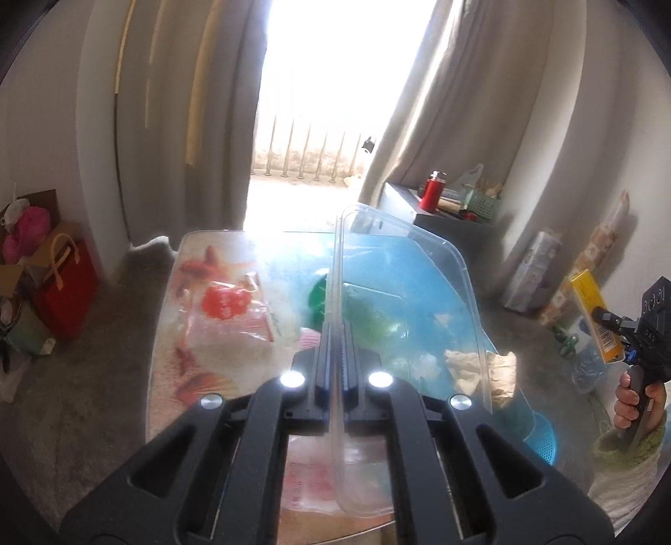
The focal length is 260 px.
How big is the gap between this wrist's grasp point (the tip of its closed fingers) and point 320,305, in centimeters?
25.5

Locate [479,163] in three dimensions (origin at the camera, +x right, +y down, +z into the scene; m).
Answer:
(0.816, -0.601, 1.246)

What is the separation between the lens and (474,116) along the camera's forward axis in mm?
1073

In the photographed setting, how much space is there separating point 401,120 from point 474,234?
70.9cm

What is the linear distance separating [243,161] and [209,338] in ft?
2.688

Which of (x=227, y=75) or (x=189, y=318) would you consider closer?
(x=189, y=318)

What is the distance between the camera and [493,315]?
1305 millimetres

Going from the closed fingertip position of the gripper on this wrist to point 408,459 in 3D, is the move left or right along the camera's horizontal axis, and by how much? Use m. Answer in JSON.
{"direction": "right", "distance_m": 0.017}

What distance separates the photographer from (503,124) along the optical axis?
108.9cm

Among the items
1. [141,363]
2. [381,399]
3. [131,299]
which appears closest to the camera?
[381,399]

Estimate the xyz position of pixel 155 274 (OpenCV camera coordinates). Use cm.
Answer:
(-86.2, 3.3, 99.9)

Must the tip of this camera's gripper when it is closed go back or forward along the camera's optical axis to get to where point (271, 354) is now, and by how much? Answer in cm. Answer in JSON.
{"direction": "forward", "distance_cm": 21.8}

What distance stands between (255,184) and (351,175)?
91.4cm

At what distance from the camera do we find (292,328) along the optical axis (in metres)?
0.394

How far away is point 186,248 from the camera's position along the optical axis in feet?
1.562

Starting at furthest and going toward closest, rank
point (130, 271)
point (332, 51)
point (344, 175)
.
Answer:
point (344, 175), point (332, 51), point (130, 271)

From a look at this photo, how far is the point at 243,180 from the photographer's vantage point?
3.226ft

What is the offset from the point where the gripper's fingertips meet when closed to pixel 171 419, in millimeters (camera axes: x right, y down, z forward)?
(-208, 154, 99)

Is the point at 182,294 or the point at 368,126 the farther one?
the point at 368,126

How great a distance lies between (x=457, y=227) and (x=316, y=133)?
150.2cm

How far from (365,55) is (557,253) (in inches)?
77.30

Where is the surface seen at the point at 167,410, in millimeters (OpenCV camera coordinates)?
(-216, 181, 236)

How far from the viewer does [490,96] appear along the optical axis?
3.216ft

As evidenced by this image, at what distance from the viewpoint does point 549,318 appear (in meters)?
1.277

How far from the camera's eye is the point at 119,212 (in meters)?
0.917

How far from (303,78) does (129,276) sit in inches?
73.71

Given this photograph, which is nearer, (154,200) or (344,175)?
(154,200)
